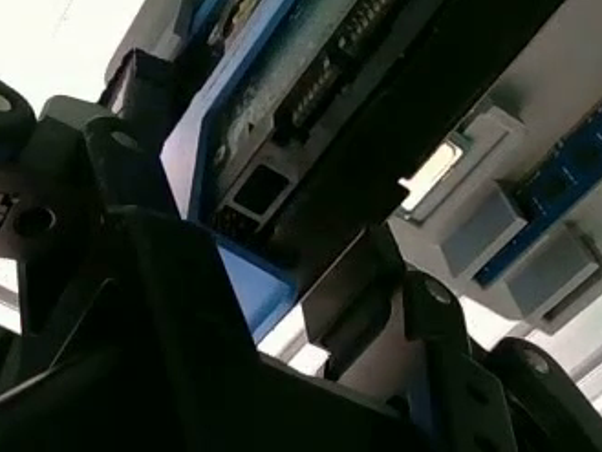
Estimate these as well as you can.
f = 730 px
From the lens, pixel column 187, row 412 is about 7.1 cm away.
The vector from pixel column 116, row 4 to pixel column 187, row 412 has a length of 20.8 cm.
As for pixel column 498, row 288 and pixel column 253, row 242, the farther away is pixel column 498, row 288.
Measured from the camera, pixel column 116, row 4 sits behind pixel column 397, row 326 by 12.7 cm.
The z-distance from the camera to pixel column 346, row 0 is 10.5 cm.
